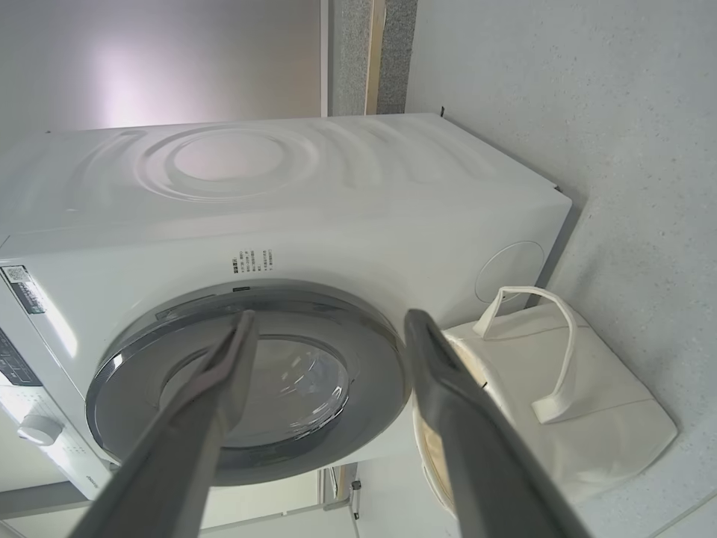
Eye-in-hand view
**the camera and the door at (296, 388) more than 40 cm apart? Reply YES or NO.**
YES

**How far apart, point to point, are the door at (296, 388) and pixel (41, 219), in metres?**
about 0.45 m

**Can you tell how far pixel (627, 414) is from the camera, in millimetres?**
about 427 mm

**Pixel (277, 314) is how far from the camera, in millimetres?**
about 433 mm

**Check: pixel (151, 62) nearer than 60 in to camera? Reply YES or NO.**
YES

